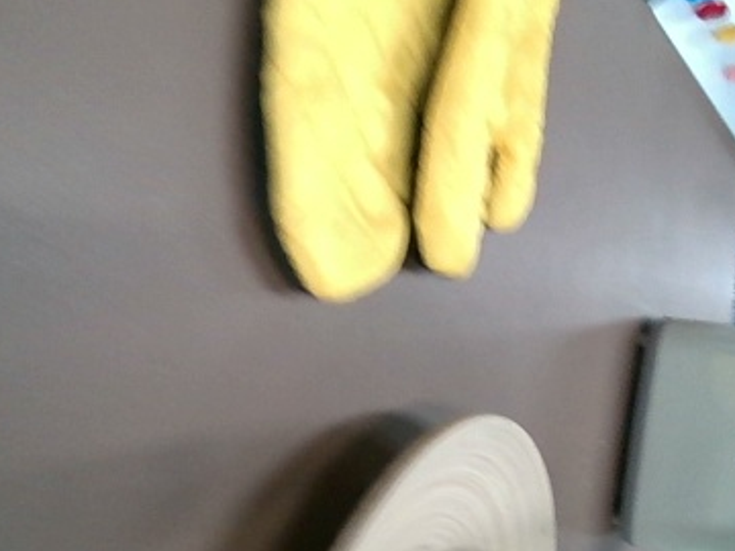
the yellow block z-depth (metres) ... can't see any yellow block
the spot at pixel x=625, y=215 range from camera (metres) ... 0.739
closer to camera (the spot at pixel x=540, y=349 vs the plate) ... plate
